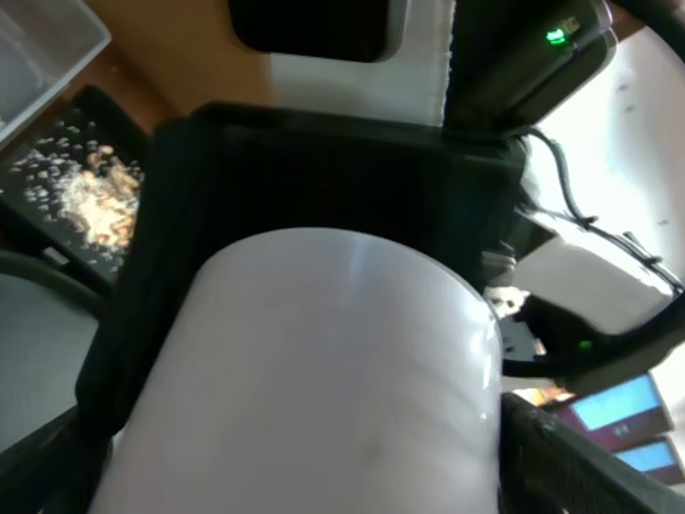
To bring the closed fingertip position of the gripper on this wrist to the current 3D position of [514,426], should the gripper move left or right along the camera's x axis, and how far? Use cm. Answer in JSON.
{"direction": "right", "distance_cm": 4.0}

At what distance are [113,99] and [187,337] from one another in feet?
2.252

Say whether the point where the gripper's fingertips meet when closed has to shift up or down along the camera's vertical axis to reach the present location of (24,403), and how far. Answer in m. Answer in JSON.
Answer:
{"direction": "down", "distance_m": 0.088}

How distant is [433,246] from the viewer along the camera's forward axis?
4.06 inches

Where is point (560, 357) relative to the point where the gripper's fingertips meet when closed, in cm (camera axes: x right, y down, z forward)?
(19.2, 5.1, 31.1)

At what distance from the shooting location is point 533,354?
416 millimetres

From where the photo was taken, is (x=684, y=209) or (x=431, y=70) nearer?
(x=431, y=70)

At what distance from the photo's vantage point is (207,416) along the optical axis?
0.067 m

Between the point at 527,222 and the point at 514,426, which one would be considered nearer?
the point at 514,426

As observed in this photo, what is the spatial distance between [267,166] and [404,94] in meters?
0.040

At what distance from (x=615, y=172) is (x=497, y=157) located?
134.76 inches

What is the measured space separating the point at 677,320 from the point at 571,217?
0.454 ft

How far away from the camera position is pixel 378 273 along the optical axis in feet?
0.272

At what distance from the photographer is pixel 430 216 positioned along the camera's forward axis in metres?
0.103

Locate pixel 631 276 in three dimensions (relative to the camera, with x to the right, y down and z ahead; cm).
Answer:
(19.7, 1.3, 33.1)

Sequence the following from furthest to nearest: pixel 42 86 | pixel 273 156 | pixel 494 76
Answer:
pixel 42 86, pixel 494 76, pixel 273 156

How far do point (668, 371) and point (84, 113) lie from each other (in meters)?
4.651

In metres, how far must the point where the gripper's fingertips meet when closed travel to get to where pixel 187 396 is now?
0.032

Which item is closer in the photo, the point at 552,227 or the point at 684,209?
the point at 552,227

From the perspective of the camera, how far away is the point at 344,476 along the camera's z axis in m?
0.063

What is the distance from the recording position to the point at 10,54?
52.4 centimetres

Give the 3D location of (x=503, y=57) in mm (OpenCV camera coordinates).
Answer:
(59, -73, 175)

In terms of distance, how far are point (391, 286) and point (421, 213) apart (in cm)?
2.7

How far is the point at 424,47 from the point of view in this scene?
4.38 inches

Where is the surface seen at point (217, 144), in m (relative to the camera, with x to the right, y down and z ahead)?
(-0.030, -0.027, 0.108)

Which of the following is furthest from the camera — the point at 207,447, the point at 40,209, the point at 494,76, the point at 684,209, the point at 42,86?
the point at 684,209

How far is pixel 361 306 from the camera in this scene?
7.8 centimetres
